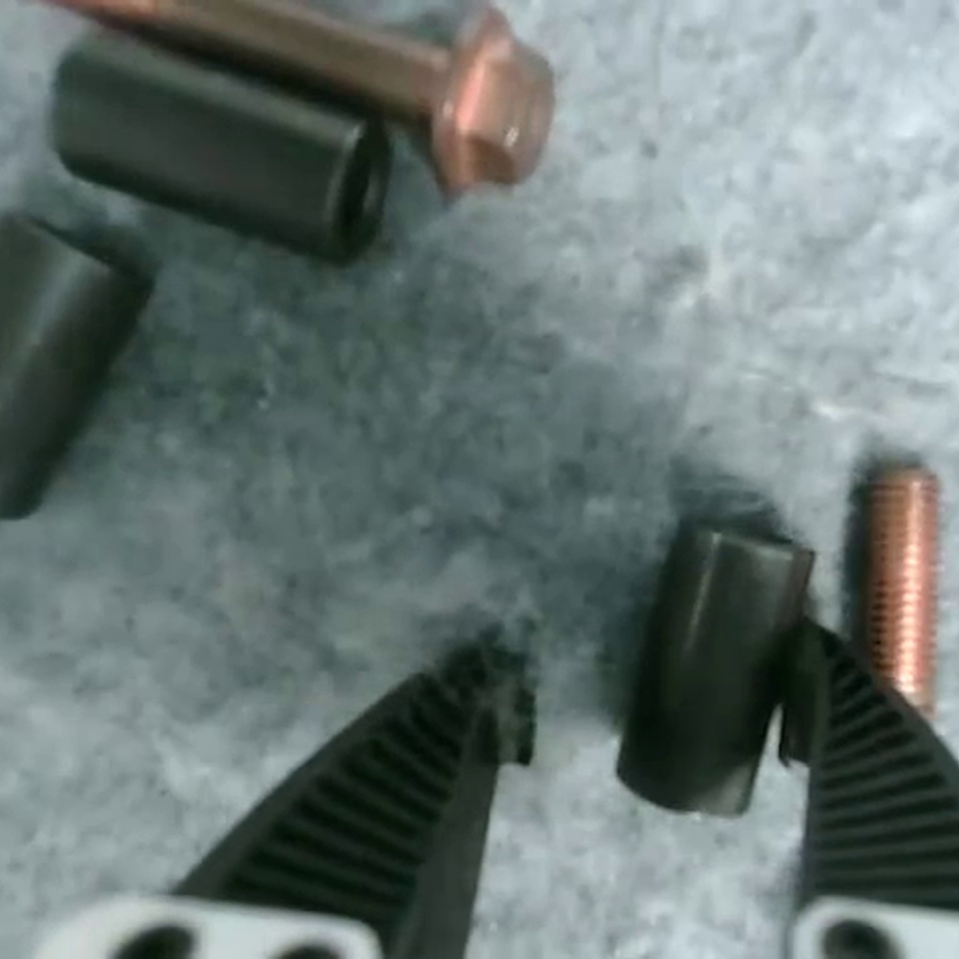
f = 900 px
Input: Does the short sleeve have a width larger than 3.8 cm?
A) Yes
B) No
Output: B
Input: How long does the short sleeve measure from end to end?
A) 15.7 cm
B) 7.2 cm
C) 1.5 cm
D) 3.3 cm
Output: D
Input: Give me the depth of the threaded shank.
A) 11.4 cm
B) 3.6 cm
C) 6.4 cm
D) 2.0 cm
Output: A
